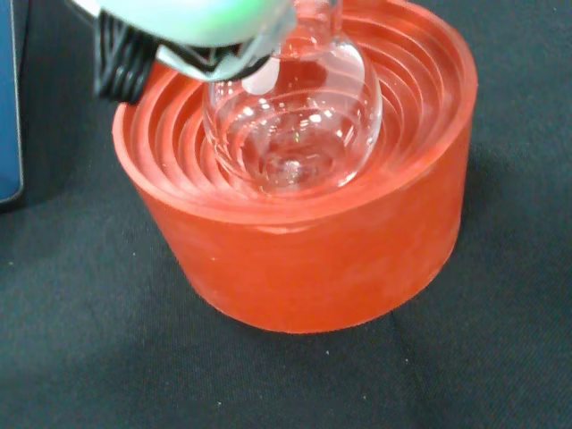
Could you figure out which of the red ribbed stand seen at (304, 242) and the round-bottom flask seen at (295, 125) is farther away?

round-bottom flask

Would you say pixel (168, 163) or pixel (513, 200) is farther from the camera?

pixel (513, 200)

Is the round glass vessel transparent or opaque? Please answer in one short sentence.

The round glass vessel is transparent.

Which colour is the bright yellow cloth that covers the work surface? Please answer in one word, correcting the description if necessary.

Black

Estimate how far from the lens pixel (473, 373) is. In meters, please. Leave out the unit.

0.137

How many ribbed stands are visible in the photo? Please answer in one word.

One

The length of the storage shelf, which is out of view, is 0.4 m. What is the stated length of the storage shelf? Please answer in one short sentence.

The stated length of the storage shelf is 0.4 m.

